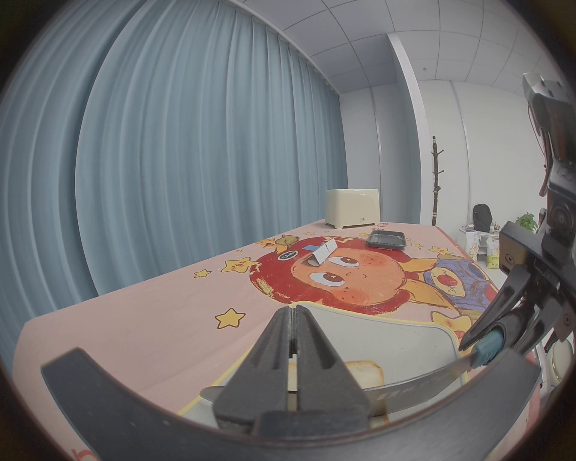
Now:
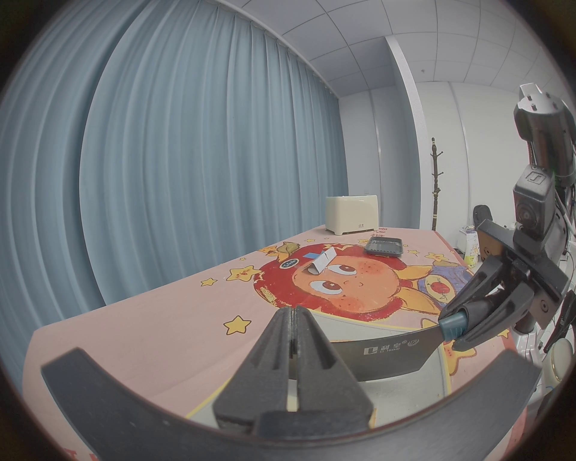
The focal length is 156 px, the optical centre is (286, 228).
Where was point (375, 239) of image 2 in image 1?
[377, 233]
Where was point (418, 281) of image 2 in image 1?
[423, 273]
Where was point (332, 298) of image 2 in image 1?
[334, 290]
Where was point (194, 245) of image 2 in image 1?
[191, 239]
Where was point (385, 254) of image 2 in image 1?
[387, 247]
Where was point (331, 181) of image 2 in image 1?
[331, 178]
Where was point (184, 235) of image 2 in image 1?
[180, 228]
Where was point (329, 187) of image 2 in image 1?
[329, 184]
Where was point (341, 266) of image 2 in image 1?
[342, 258]
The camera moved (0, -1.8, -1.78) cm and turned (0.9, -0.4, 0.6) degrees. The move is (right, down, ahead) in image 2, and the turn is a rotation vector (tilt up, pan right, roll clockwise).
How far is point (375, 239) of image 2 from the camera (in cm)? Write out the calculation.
Same point in image 1: (377, 233)
Lens distortion: too large to triangulate
Estimated depth ≈ 49.9 cm
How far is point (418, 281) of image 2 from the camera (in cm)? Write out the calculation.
Same point in image 1: (423, 273)
Lens distortion: too large to triangulate
Estimated depth ≈ 23.7 cm
